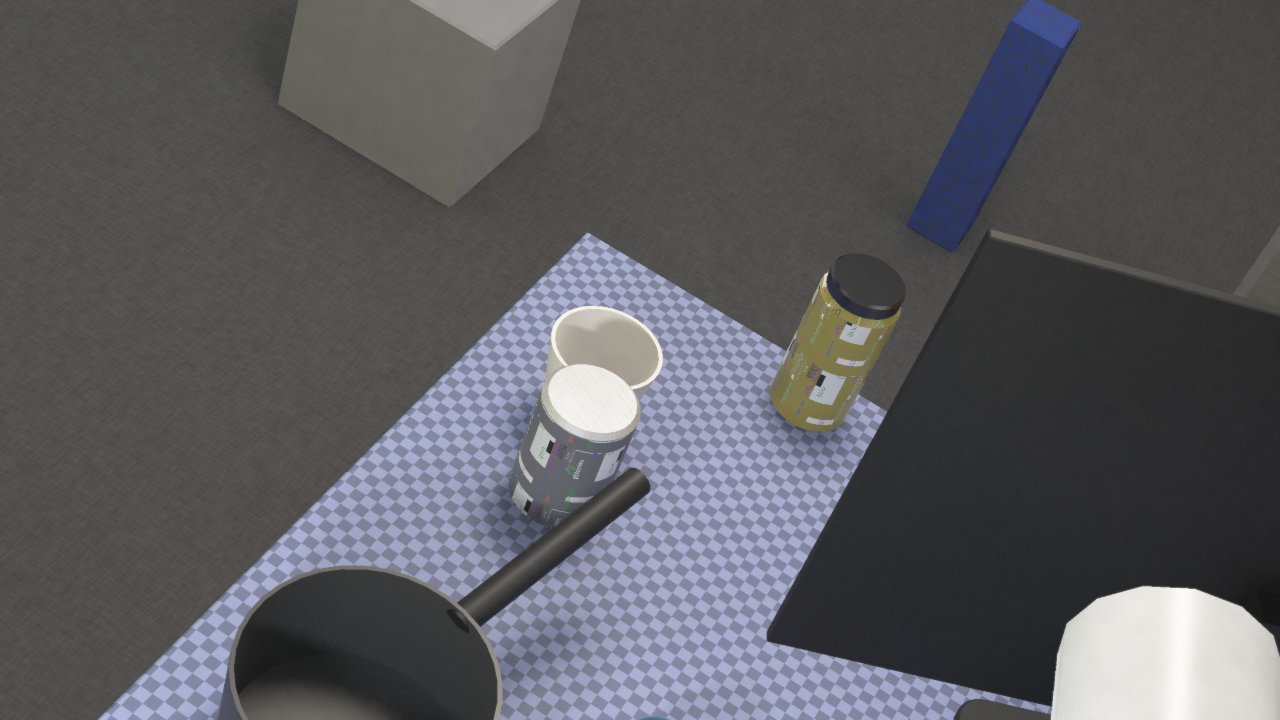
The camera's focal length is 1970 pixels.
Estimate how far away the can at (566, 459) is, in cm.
148.9
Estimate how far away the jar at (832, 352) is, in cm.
164.2
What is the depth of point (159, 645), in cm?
215.7
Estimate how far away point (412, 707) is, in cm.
131.8
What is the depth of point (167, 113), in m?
2.761
